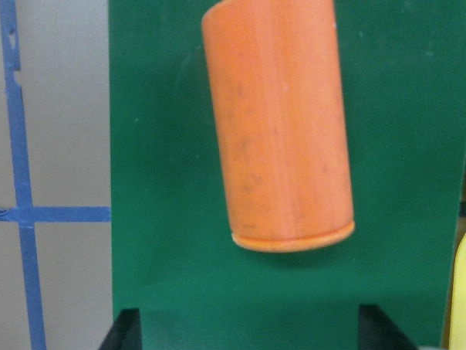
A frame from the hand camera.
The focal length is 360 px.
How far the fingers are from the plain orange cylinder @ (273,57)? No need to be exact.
0.11 m
